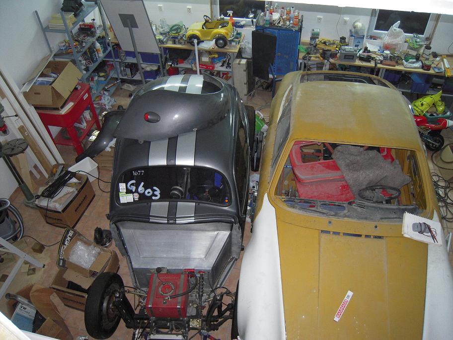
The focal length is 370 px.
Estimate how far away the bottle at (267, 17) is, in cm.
558.2
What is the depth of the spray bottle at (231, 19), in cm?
590.6
